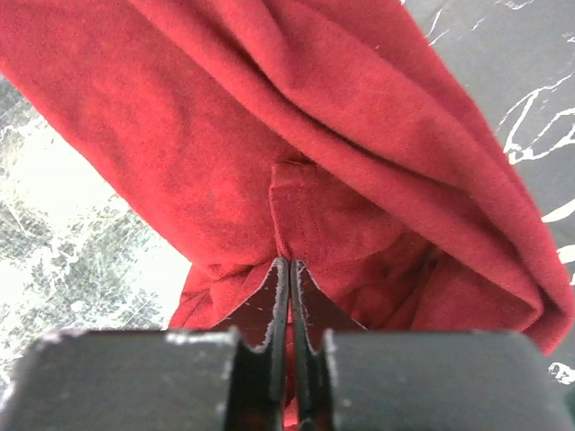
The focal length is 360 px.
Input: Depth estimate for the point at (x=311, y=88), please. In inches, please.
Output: The camera is 5.7 in from the point at (x=311, y=88).
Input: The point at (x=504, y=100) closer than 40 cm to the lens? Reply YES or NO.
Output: YES
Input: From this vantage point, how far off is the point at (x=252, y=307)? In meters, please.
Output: About 0.093 m.
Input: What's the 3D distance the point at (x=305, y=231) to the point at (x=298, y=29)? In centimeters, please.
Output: My estimate is 8.6 cm.
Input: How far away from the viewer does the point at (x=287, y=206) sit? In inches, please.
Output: 6.5 in.
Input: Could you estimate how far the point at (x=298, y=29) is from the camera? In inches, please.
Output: Its depth is about 5.9 in.
